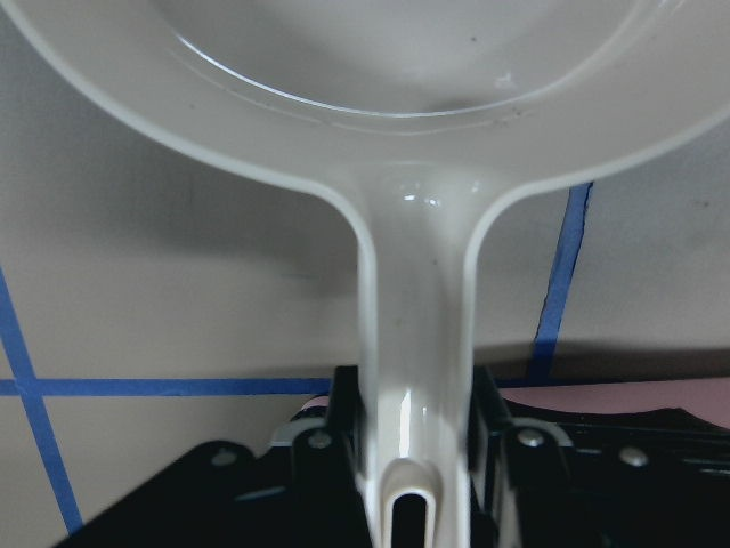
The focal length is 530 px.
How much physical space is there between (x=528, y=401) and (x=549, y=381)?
0.77 inches

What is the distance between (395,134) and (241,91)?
2.09 inches

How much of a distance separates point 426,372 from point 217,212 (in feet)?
0.362

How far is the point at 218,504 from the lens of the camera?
0.089m

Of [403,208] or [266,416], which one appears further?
[266,416]

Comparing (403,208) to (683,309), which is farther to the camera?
(683,309)

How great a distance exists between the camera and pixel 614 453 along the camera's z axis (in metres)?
0.101

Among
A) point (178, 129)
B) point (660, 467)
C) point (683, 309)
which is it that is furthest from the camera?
point (683, 309)

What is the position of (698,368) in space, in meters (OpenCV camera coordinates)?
(0.158, 0.047, 0.259)

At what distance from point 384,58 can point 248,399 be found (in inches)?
6.39

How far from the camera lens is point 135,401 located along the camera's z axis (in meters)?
0.248

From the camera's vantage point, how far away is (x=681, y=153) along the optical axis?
0.211 meters

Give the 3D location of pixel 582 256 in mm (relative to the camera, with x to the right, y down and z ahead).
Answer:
(89, -7, 228)

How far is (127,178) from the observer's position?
0.662 ft

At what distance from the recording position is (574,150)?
0.144m

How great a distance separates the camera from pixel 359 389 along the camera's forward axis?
0.138 m

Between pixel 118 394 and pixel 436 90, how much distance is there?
0.193 m

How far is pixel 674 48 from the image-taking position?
15.8cm

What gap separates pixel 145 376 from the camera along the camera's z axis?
24.2cm

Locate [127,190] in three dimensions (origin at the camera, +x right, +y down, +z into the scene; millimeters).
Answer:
(-94, -31, 203)

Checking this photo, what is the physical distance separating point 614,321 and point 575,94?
0.116m

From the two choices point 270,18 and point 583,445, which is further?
point 270,18

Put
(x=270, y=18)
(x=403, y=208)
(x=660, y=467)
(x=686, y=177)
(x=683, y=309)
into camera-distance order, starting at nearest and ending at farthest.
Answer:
(x=660, y=467)
(x=403, y=208)
(x=270, y=18)
(x=686, y=177)
(x=683, y=309)
